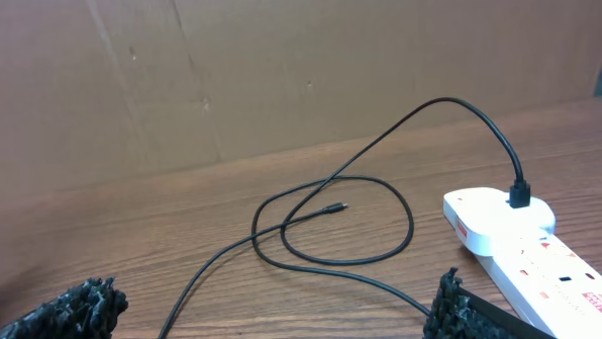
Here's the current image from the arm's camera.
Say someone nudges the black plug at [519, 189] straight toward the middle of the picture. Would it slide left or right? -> left
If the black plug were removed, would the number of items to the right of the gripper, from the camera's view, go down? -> yes
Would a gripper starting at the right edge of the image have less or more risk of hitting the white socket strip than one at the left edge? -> more
